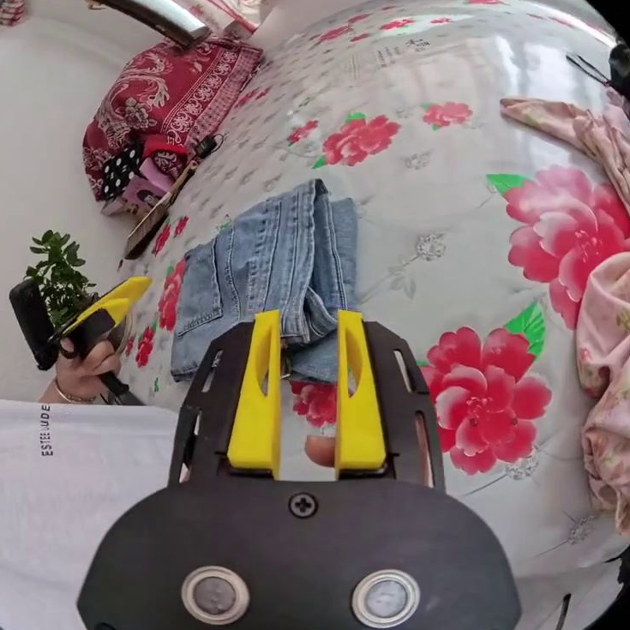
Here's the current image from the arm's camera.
- What is the Euclidean distance between the point at (116, 146) and the point at (415, 269)? (in meters)
= 2.071
- What is the Euclidean distance between the point at (351, 272) and the point at (98, 177)? (in meters)
= 2.223
- What is the Euclidean distance between the point at (380, 529) and the point at (114, 209)? (in meters)
= 2.227
- What is the depth value of the point at (98, 177)? (in meters)
= 1.245
